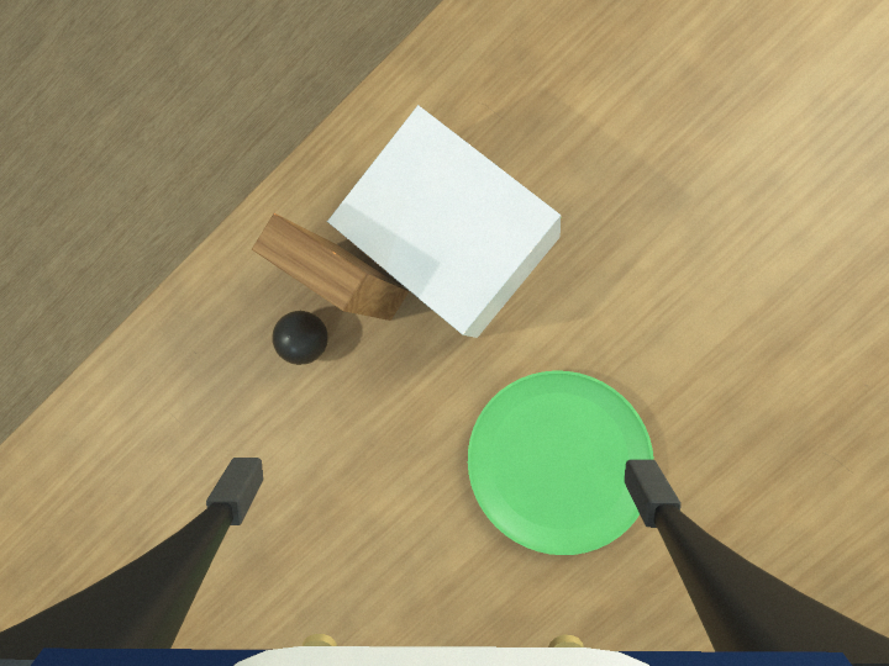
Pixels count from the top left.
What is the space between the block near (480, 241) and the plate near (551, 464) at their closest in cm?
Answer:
4 centimetres
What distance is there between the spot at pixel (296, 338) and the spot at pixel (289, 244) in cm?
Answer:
10 centimetres
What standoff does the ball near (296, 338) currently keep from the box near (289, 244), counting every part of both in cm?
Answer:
3 centimetres
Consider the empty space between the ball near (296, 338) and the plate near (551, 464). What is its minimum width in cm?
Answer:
13 centimetres
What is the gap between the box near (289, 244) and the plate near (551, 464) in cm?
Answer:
10 centimetres
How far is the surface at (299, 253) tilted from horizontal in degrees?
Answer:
0°
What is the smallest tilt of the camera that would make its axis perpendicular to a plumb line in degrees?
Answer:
80°
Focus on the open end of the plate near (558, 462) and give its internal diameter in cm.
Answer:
13 centimetres
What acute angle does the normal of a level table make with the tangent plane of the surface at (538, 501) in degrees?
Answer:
90°
